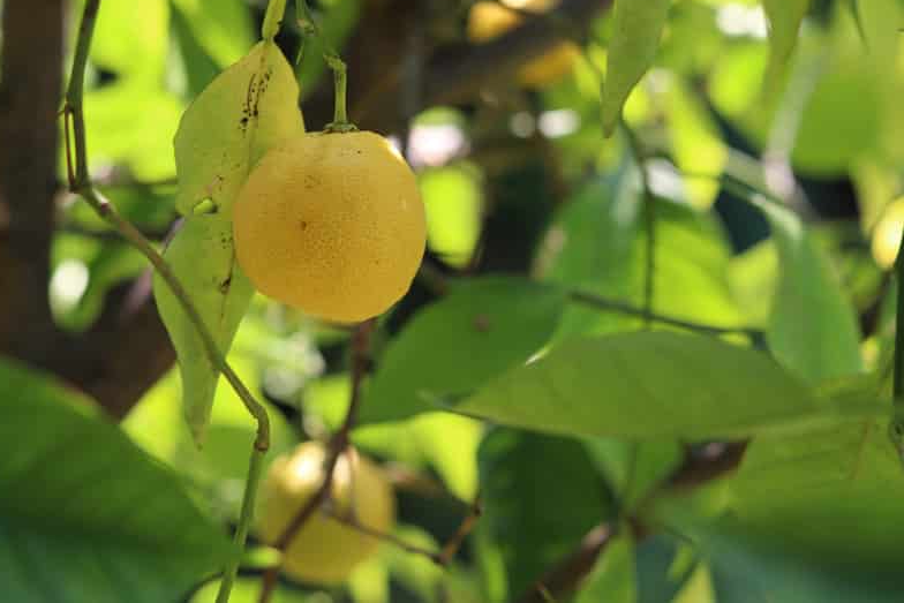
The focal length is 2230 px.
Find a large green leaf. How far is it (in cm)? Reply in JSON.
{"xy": [646, 390], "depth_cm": 54.4}
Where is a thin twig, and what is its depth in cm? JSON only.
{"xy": [646, 224], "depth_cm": 96.2}
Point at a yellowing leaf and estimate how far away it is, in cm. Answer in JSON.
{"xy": [210, 301], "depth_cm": 68.5}
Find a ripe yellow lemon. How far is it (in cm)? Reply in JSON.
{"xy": [331, 225], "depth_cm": 65.4}
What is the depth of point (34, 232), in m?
1.131
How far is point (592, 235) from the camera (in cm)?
102.8
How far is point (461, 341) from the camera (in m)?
0.884
